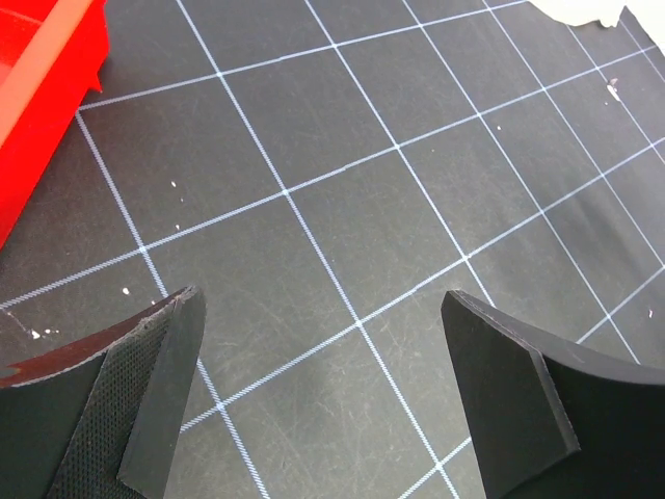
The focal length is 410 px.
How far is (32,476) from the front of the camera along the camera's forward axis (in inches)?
2.59

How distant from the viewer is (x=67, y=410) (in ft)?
0.233

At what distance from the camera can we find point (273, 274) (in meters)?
0.277

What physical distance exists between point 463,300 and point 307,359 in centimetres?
15.7

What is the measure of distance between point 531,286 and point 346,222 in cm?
16.9

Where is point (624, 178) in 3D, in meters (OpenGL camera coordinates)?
(0.307, 0.077, -0.425)

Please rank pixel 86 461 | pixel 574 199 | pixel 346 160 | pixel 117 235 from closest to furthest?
1. pixel 86 461
2. pixel 117 235
3. pixel 346 160
4. pixel 574 199

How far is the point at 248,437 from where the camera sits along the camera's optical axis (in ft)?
0.793

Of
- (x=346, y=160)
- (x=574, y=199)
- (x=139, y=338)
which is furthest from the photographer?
(x=574, y=199)

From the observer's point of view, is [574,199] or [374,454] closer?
[374,454]

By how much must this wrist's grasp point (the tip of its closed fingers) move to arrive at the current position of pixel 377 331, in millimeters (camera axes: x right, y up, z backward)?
(34, -38, -138)

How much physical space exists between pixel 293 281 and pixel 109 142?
0.506 ft

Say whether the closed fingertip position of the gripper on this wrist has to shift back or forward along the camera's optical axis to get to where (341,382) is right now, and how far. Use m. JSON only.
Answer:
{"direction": "forward", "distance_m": 0.119}

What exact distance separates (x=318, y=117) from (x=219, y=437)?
0.241 meters

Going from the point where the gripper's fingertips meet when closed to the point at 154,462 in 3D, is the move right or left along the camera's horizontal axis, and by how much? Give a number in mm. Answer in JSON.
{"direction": "left", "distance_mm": 44}

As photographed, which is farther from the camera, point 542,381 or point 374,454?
point 374,454

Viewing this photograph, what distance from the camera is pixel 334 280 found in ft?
0.950

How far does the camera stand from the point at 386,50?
0.376m

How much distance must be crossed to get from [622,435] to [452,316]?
8.0 centimetres

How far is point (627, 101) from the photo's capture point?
1.543 feet

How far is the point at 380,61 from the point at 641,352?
349mm

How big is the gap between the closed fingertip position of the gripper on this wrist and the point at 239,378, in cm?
12.9

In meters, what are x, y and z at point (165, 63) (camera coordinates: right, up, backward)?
(-0.125, 0.140, -0.302)

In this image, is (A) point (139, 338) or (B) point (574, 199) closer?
(A) point (139, 338)

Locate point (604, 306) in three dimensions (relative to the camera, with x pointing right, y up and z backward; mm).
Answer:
(242, -49, -361)

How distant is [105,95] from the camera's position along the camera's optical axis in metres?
0.280

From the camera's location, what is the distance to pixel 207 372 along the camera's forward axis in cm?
24.6
